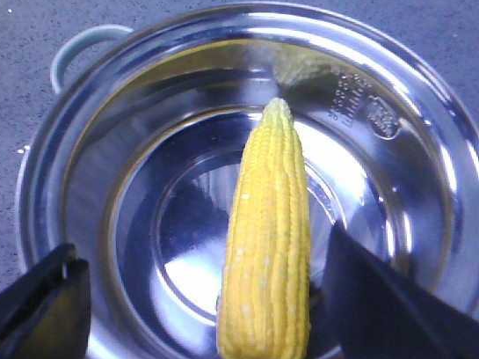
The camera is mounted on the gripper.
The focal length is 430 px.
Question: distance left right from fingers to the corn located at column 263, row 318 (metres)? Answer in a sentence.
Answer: Relative to the jaws, the side-to-side position of the corn located at column 263, row 318 is 0.026 metres to the right.

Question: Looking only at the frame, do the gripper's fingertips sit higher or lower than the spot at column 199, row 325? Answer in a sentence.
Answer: In the frame, the gripper's fingertips appear higher than the spot at column 199, row 325.

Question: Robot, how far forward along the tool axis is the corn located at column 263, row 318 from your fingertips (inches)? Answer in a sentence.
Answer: The forward offset of the corn located at column 263, row 318 from the gripper's fingertips along the tool axis is 2.1 inches.

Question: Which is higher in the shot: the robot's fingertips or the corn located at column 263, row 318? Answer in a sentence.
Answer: The robot's fingertips are higher in the shot.

